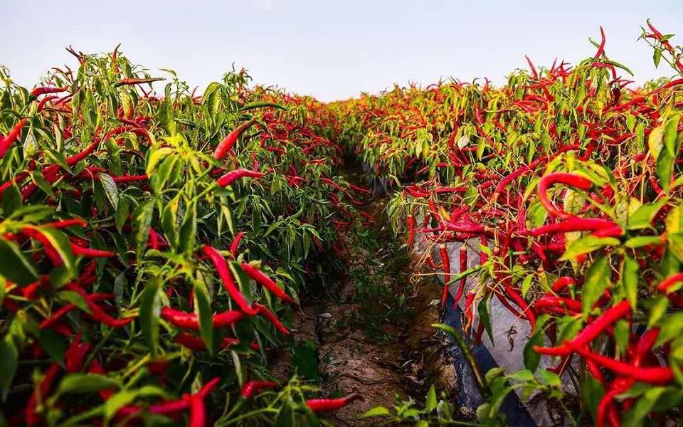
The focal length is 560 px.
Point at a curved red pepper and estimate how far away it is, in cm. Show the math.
Position in the image: (331, 403)
Opposite edges: (308, 406), (362, 398)
Apparent size = √((362 − 308)² + (406 − 398)²) = 55 px
True size ≈ 6.9 cm
Distance = focal length × true size ÷ apparent size = 560 × 6.9 ÷ 55 = 70.3 cm
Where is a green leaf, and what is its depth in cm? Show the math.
Position in the image: (668, 152)
Opposite edges: (664, 190), (675, 114)
Apparent size = √((675 − 664)² + (190 − 114)²) = 77 px
True size ≈ 9.2 cm
Distance = focal length × true size ÷ apparent size = 560 × 9.2 ÷ 77 = 66.9 cm
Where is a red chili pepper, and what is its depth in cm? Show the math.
Position in the image: (629, 368)
Opposite edges: (573, 349), (672, 380)
Apparent size = √((672 − 573)² + (380 − 349)²) = 104 px
True size ≈ 11.1 cm
Distance = focal length × true size ÷ apparent size = 560 × 11.1 ÷ 104 = 59.8 cm
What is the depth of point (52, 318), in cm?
63.6
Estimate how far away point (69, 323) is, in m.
0.692
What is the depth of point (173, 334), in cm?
67.9
